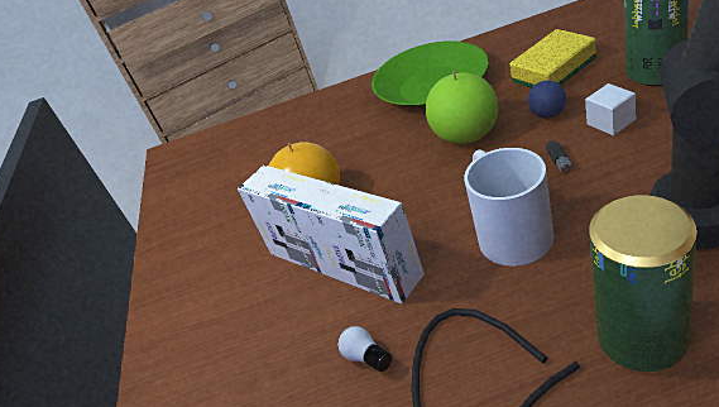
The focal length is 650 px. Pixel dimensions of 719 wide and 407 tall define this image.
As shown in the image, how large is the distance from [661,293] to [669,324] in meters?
0.035

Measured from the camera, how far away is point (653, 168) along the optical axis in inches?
24.53

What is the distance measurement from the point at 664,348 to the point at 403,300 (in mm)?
223

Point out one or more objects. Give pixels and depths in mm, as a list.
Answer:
- mug (512, 218): 543 mm
- jar (655, 14): 660 mm
- ball (547, 99): 702 mm
- bulb (363, 349): 531 mm

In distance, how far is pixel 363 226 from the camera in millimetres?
537

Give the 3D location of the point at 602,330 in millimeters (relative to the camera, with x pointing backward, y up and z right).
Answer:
(-470, -93, 178)

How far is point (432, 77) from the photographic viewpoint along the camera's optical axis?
0.860m

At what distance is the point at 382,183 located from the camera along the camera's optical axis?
2.379ft

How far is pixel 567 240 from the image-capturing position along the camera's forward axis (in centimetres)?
58.5

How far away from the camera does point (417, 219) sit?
66.5 centimetres

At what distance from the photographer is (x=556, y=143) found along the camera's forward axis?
674 mm

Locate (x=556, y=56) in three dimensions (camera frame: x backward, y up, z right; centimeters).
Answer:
(-77.1, 17.8, 23.9)

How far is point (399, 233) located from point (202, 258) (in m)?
0.259

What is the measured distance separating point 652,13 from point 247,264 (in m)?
0.498

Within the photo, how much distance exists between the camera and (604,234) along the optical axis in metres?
0.418
